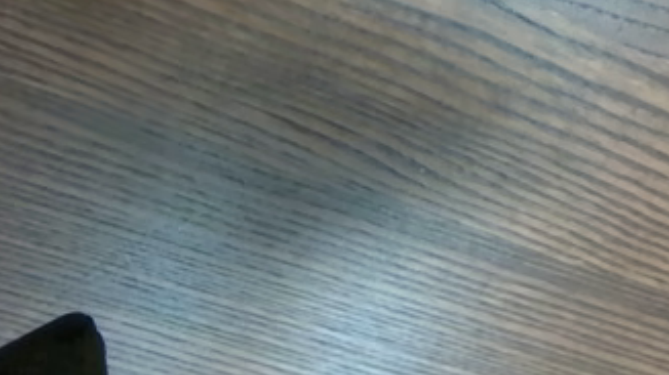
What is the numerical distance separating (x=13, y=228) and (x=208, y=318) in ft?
0.21

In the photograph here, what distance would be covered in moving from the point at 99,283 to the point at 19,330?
3.1 centimetres

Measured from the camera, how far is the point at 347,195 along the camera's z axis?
0.21m

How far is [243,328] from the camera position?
22.8 centimetres

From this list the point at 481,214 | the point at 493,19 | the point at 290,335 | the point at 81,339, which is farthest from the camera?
the point at 290,335

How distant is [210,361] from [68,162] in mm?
78

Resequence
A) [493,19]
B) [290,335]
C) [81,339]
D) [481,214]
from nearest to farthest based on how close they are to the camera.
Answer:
[81,339] < [493,19] < [481,214] < [290,335]

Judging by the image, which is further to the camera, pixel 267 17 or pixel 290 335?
pixel 290 335

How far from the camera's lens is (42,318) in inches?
8.98

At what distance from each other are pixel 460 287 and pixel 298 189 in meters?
0.06

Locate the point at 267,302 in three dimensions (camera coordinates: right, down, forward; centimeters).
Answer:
(-2.0, 3.6, 22.4)

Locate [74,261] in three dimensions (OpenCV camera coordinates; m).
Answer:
(-0.077, 0.021, 0.220)

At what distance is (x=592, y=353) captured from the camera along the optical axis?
8.99 inches

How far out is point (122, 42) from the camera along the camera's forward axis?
0.19 meters

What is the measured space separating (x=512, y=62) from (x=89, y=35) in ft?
0.39

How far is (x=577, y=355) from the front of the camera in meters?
0.23

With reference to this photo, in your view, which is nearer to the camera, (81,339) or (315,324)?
(81,339)

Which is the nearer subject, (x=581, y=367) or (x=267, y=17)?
(x=267, y=17)

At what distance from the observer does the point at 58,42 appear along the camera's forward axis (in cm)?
19.2

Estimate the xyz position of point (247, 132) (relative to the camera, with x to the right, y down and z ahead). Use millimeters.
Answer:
(-24, -17, 200)

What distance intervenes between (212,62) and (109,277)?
0.08 metres

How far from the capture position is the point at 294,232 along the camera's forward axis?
0.698 ft

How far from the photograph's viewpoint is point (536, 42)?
185mm
